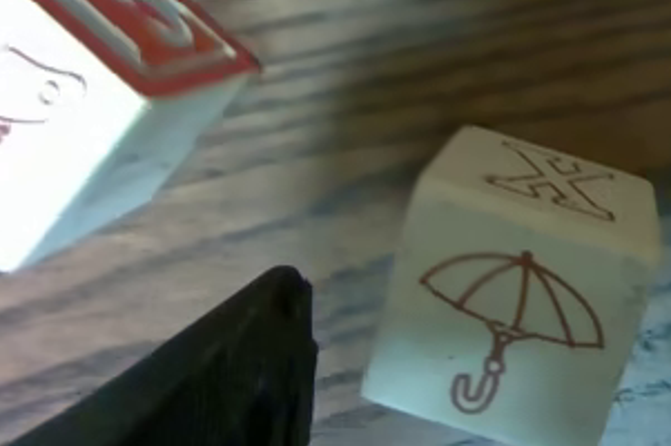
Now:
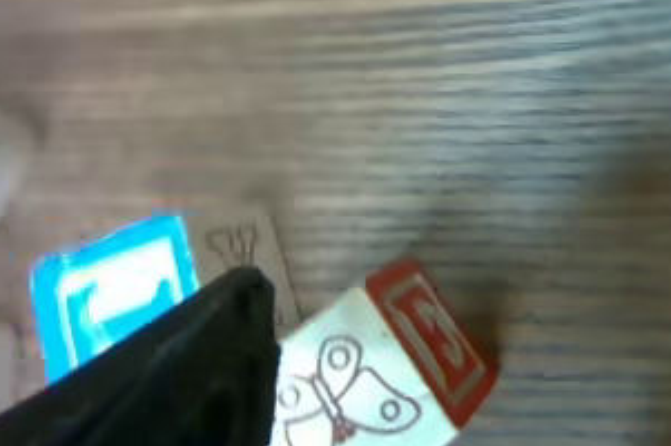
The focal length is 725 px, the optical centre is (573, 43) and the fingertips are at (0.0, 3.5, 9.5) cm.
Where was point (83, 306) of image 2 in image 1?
out of view
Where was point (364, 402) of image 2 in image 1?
[14, 91]
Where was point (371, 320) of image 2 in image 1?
out of view
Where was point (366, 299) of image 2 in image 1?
out of view
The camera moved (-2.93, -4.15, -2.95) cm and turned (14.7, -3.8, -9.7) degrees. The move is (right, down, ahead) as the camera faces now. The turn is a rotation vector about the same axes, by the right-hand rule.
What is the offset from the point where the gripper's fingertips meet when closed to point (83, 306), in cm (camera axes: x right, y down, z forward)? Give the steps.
Same point in image 1: out of view, so can't triangulate
Depth ≈ 12.5 cm
Right of the camera ≈ -8.6 cm
Down from the camera ≈ 4.6 cm
Offset = (right, down, depth) - fingertips = (-8.6, 4.6, 12.5) - (0.0, 3.5, 9.5) = (-8.6, 1.1, 3.0) cm
Would the fingertips close on that exact spot? no
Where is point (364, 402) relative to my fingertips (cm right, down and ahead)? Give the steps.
Same point in image 1: (14, 91)
Lens distortion: small
Corrected for the turn = (14, 91) rotated by (-14.7, 3.8, 9.7) degrees = (55, 185)
Shift in x = 55 - 364 = -309 px
Pixels from centre = 55 - 573 = -518 px
Depth = (focal length · move right - pixels from centre · move ahead) / shift = (725 · (-2.93) - (-518) · (-2.95)) / (-309) = (-2124.25 - 1528.1) / (-309) = -3652.35 / (-309) = 11.8 cm
Right of the camera = (x - centre x) · depth / focal length = (364 - 573) · 11.8 / 725 = -3.4 cm
Down from the camera = (y - centre y) · depth / focal length = (402 - 43) · 11.8 / 725 = 5.8 cm
Offset = (right, down, depth) - fingertips = (-3.4, 5.8, 11.8) - (0.0, 3.5, 9.5) = (-3.4, 2.3, 2.3) cm
Would the fingertips close on that exact spot? no
